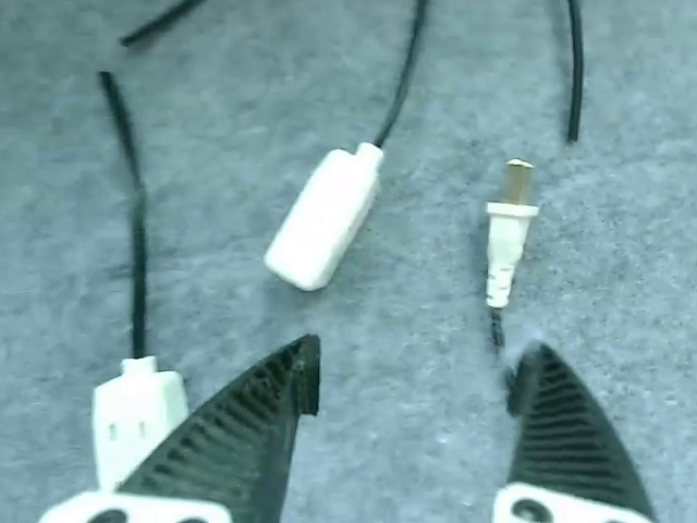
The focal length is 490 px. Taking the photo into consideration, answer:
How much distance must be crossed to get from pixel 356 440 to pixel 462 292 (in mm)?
74

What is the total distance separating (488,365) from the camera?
19.4 cm

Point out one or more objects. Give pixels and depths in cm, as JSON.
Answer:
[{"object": "loose plug", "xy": [503, 245], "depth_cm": 18.1}]

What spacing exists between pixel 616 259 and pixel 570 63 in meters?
0.081

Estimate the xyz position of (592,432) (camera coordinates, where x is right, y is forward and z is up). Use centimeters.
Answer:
(4.4, 9.4, -3.2)

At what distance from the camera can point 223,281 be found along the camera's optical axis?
213mm

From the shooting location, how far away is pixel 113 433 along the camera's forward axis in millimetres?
194

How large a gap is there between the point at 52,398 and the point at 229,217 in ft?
0.377

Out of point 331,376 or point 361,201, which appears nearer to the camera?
point 361,201

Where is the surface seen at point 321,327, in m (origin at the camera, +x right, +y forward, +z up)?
(-0.017, 0.205, -0.027)

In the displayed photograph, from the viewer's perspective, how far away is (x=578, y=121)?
192 millimetres

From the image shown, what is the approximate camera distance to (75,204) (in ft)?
0.750

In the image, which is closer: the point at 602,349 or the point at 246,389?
the point at 246,389

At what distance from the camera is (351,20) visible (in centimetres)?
21.6

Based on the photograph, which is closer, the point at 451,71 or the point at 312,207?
the point at 312,207

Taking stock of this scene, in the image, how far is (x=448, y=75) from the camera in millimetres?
206

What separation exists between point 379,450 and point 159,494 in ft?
0.432

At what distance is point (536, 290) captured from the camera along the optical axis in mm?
193
